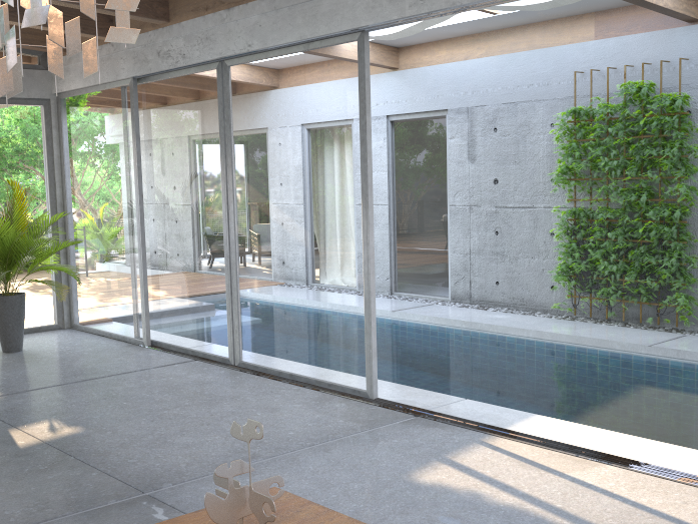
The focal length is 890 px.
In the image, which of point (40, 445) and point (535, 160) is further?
point (535, 160)

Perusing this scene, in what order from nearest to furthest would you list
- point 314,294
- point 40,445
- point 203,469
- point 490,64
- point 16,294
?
point 203,469 < point 40,445 < point 314,294 < point 16,294 < point 490,64

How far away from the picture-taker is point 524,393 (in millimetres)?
7075

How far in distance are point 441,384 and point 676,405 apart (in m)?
1.84

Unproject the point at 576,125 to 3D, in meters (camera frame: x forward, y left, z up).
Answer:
(9.71, -2.46, 1.47)

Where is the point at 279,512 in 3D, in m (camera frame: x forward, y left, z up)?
(3.57, 0.28, -1.01)

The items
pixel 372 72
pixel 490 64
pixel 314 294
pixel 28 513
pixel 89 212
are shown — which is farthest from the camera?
pixel 372 72

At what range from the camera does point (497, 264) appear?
36.0 feet

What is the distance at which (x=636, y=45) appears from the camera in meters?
9.38

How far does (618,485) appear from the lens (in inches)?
189

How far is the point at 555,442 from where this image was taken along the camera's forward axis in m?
5.54

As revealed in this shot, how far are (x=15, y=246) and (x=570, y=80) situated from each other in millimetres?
6237

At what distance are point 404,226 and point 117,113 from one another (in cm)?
452

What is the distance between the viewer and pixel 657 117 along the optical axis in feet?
29.5

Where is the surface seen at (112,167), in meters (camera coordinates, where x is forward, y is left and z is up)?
(9.33, 2.50, 1.00)

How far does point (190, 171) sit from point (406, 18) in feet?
10.2

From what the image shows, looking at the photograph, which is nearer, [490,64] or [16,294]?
[16,294]

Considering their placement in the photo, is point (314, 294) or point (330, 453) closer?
point (330, 453)

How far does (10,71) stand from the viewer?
229 cm

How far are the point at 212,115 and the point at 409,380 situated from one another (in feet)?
9.64

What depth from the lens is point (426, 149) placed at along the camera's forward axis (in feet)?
38.7

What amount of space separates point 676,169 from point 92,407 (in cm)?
619

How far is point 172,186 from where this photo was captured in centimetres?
863
